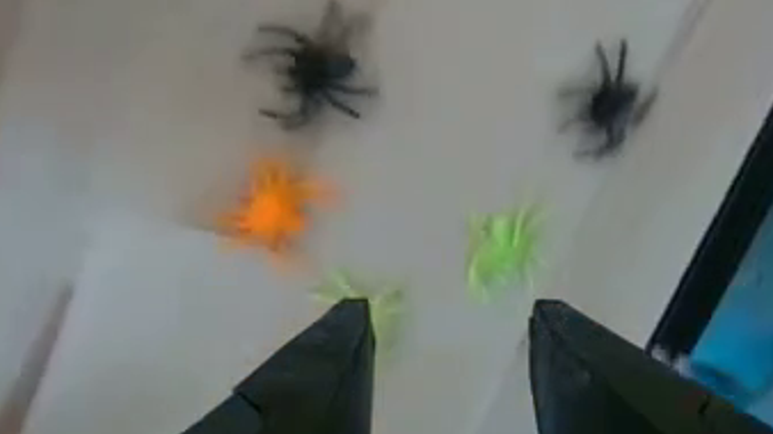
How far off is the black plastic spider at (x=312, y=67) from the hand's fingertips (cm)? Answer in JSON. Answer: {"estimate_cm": 10.2}
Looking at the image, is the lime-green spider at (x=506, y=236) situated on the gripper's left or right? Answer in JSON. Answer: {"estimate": "right"}
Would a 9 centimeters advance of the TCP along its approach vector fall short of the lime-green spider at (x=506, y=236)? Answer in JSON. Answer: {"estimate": true}
